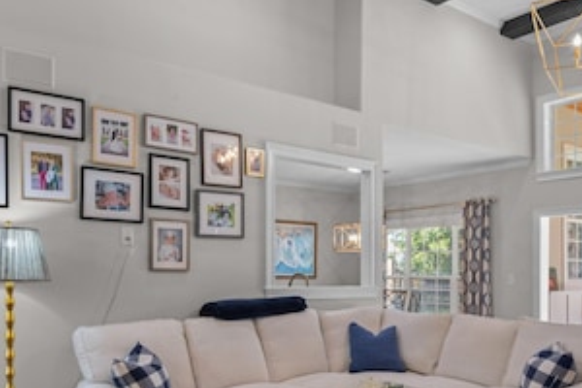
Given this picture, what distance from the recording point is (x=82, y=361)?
3.46 meters

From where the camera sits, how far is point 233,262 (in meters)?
4.65

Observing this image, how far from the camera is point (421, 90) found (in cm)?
619

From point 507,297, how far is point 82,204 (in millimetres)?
5517

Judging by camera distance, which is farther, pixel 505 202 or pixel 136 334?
pixel 505 202

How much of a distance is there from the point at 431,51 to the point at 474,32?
803mm

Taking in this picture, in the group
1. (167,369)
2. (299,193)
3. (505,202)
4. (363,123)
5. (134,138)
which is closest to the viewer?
(167,369)

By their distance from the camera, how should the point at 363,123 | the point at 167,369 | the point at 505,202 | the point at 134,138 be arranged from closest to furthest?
the point at 167,369 < the point at 134,138 < the point at 363,123 < the point at 505,202

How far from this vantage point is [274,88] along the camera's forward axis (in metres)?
5.51

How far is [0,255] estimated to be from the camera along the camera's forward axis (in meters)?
3.15

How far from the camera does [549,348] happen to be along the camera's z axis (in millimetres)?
3478

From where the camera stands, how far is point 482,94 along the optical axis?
22.1ft

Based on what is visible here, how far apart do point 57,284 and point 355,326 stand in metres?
2.28

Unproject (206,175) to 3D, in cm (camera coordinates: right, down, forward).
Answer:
(-65, -12, 454)

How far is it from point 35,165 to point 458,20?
4815mm

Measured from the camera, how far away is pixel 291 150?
5.10 m

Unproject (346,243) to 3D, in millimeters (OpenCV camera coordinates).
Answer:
(774, 714, 7982)

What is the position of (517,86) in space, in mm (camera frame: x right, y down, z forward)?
(2722, -1255, 7143)

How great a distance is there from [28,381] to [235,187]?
82.5 inches

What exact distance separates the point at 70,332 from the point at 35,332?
0.22m

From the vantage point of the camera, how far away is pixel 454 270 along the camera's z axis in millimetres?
8396

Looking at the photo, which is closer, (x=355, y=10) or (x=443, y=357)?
(x=443, y=357)

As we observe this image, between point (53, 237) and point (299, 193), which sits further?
point (299, 193)
